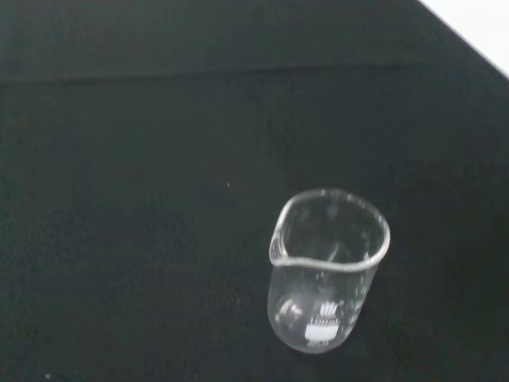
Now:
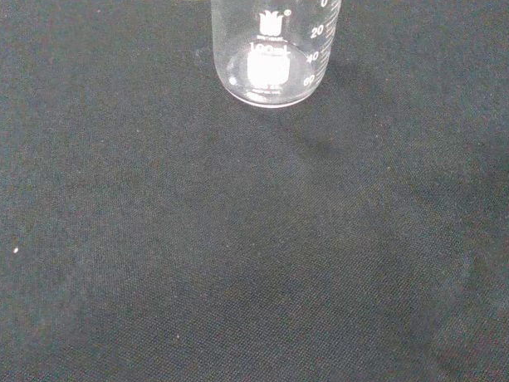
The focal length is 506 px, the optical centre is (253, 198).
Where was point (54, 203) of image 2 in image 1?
out of view
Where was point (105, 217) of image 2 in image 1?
out of view
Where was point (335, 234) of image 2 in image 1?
out of view
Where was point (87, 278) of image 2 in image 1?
out of view
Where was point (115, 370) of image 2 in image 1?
out of view
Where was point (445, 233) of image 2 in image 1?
out of view
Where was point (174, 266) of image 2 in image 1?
out of view
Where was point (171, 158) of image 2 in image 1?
out of view
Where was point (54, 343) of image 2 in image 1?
out of view
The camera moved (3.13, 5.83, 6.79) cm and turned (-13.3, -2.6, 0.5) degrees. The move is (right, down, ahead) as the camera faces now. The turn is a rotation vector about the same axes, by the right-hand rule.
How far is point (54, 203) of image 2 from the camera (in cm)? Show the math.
Match in image 1: out of view, so can't triangulate
Depth by eye ~ 18.9 cm
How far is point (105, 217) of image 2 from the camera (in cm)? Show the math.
Match in image 1: out of view, so can't triangulate
Depth by eye ~ 18.7 cm
